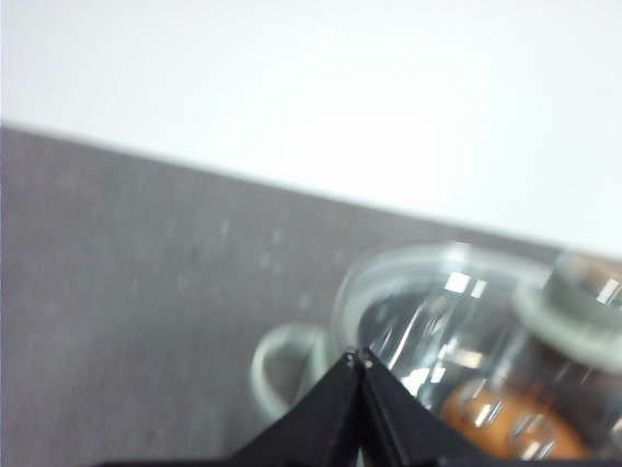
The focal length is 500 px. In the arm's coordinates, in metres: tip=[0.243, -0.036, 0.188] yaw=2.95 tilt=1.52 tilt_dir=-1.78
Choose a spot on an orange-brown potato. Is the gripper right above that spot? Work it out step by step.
Orange-brown potato: at (509, 421)
Where the gripper would land: below the image
Error right in the image: about 0.118 m
Error up in the image: about 0.117 m
Image right, in the arm's axes = (cos(yaw), sin(yaw)) = (cos(2.95), sin(2.95)) = (-0.982, 0.190)
Image up, in the arm's axes = (-sin(yaw), cos(yaw)) = (-0.190, -0.982)
Move = error right * image right + error up * image up = 0.118 * (-0.982, 0.190) + 0.117 * (-0.190, -0.982) = (-0.138, -0.092) m
Target = tip + move = (0.243, -0.036) + (-0.138, -0.092) = (0.105, -0.128) m
Length of the move = sqrt((-0.138)^2 + (-0.092)^2) = 0.166 m
Lined up (within 0.02 m)? 0.166 >= 0.02, so no
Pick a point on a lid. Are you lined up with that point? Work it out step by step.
Lid: at (438, 302)
Where the gripper would land: below the image
Error right in the image: about 0.078 m
Error up in the image: about 0.195 m
Image right, in the arm's axes = (cos(yaw), sin(yaw)) = (cos(2.95), sin(2.95)) = (-0.982, 0.190)
Image up, in the arm's axes = (-sin(yaw), cos(yaw)) = (-0.190, -0.982)
Move = error right * image right + error up * image up = 0.078 * (-0.982, 0.190) + 0.195 * (-0.190, -0.982) = (-0.114, -0.177) m
Target = tip + move = (0.243, -0.036) + (-0.114, -0.177) = (0.129, -0.213) m
Length of the move = sqrt((-0.114)^2 + (-0.177)^2) = 0.211 m
Lined up (within 0.02 m)? 0.211 >= 0.02, so no
